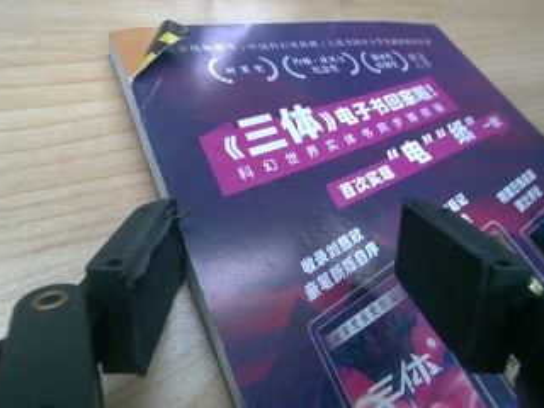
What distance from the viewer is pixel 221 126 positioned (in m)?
0.127

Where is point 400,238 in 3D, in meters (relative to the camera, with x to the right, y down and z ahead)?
(0.033, 0.009, 0.096)

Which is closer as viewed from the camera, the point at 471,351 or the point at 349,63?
the point at 471,351

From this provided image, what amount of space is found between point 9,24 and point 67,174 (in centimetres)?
7.7

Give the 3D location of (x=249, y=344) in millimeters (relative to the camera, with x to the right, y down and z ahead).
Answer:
(-6, 35, 92)

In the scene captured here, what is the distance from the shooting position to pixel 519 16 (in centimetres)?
28.6

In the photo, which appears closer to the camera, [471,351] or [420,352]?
[471,351]

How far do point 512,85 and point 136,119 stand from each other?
21.6 cm

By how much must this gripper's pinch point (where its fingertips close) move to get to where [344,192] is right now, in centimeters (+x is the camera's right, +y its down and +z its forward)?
(2.2, -1.1, 1.6)

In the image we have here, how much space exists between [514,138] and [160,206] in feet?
0.560

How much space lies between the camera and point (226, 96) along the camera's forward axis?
0.135 m

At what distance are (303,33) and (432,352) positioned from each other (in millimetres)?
142

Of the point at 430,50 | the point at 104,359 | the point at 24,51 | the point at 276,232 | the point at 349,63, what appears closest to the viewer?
the point at 104,359

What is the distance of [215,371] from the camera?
96 mm

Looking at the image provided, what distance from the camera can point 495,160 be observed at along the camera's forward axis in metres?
0.165

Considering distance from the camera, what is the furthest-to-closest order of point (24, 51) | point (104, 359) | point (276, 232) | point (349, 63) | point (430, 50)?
1. point (430, 50)
2. point (349, 63)
3. point (24, 51)
4. point (276, 232)
5. point (104, 359)

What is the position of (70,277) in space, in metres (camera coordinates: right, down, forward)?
(-0.055, 0.020, 0.097)

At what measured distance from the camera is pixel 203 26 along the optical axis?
0.498 ft

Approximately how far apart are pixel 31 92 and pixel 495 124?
199mm

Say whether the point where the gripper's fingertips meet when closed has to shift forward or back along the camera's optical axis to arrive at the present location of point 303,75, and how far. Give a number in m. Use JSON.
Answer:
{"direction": "forward", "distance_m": 0.043}

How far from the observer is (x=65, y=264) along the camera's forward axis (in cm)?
9.9

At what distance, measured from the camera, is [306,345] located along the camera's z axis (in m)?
0.097

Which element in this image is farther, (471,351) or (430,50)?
(430,50)

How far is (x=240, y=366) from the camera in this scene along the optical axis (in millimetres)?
89

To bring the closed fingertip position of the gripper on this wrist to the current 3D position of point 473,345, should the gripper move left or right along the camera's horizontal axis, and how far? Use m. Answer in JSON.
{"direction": "right", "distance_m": 0.034}

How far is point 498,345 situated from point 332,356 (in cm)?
4.1

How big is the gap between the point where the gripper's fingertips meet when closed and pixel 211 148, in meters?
0.035
